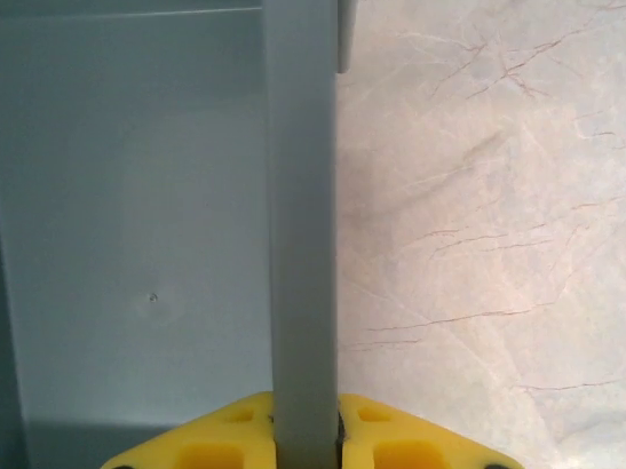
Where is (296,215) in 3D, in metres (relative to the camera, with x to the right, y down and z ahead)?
(-0.002, -0.003, 0.068)

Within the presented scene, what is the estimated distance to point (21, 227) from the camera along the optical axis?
0.626 feet

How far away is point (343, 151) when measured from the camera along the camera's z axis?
175mm

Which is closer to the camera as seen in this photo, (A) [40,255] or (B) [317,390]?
(B) [317,390]

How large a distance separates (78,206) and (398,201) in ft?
0.440

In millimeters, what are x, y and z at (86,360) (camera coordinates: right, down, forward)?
(-102, 57, 196)

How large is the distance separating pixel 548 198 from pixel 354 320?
0.292ft

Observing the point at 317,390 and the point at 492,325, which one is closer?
the point at 317,390

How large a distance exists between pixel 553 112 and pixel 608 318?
8.4cm

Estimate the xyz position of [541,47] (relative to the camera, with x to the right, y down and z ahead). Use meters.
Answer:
(0.084, -0.069, 0.168)

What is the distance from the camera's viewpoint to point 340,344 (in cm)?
18.5

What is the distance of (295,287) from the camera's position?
0.227ft

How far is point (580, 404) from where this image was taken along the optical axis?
185 millimetres

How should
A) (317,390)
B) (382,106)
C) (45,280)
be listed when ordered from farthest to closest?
1. (45,280)
2. (382,106)
3. (317,390)

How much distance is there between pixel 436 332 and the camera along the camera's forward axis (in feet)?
0.601

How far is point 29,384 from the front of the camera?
7.82 inches

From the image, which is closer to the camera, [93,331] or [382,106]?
[382,106]

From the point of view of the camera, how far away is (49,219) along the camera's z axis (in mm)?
190

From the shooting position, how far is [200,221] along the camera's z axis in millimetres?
188

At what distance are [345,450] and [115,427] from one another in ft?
0.564

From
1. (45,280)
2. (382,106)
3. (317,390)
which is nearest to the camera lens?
(317,390)

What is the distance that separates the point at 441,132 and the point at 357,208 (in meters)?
0.043

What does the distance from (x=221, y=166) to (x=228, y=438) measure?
0.131 m
